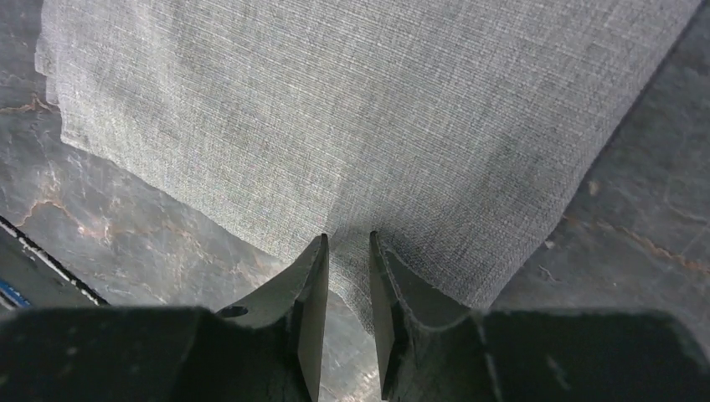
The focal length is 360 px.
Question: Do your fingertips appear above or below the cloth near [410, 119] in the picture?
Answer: below

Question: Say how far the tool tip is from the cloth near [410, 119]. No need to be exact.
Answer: 6 centimetres

